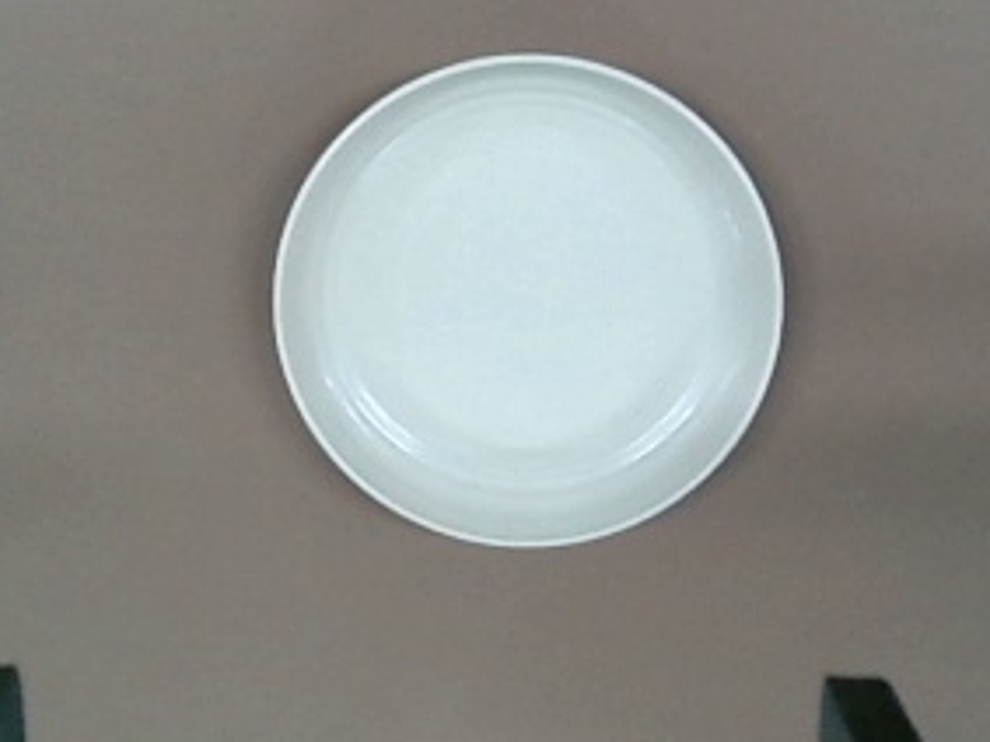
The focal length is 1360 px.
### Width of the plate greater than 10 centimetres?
Yes.

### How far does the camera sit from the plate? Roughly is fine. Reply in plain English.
About 55 centimetres.

